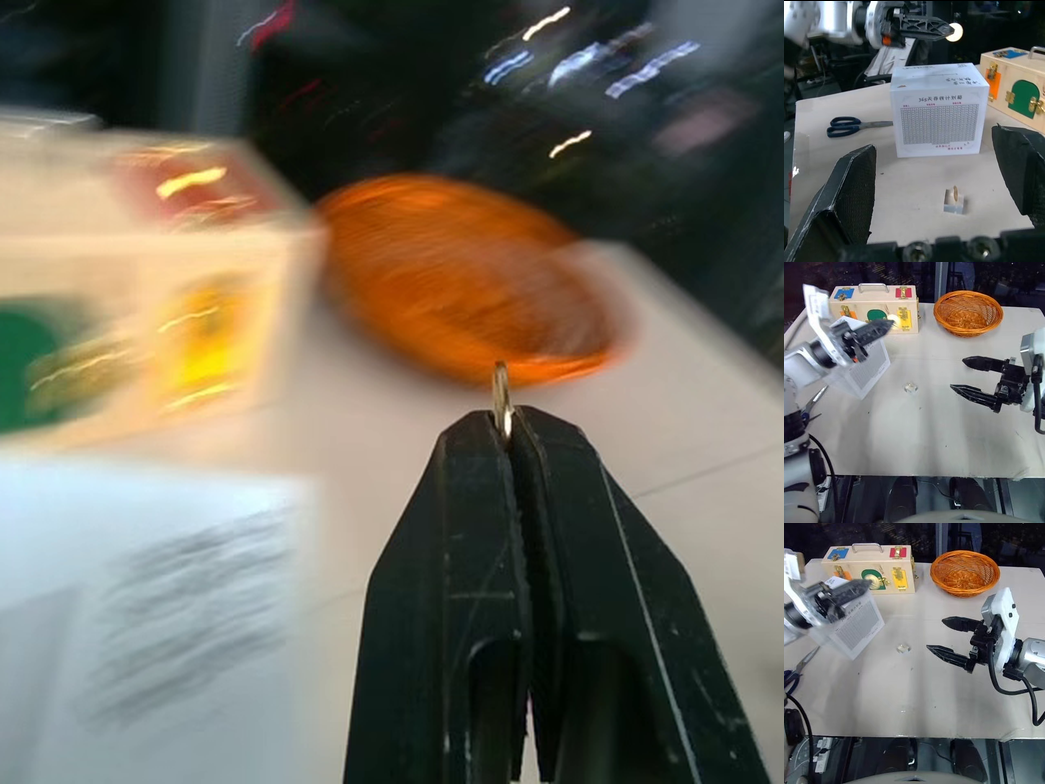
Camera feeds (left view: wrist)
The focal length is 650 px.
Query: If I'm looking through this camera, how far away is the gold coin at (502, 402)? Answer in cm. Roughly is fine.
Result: 10 cm
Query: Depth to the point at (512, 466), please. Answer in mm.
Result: 84 mm
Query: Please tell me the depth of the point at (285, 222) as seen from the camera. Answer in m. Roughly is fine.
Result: 0.38 m
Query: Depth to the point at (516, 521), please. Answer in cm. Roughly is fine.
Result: 7 cm
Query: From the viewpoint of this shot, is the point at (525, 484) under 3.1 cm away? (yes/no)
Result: no
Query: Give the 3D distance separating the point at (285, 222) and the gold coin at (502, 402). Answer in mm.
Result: 304 mm
